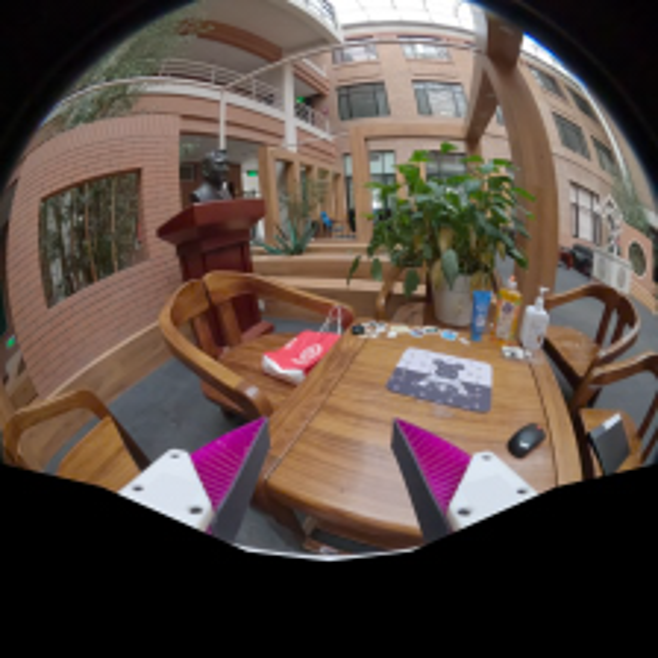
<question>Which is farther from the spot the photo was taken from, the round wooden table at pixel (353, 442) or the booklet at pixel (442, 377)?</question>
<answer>booklet</answer>
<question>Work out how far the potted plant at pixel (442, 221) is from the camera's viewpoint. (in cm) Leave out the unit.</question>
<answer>99.5</answer>
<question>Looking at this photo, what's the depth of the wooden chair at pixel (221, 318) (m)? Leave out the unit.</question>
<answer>1.128</answer>
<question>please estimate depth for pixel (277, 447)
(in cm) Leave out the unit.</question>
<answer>43.3</answer>
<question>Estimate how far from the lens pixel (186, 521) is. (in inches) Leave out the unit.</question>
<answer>2.1</answer>
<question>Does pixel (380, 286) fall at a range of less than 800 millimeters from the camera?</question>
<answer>no</answer>
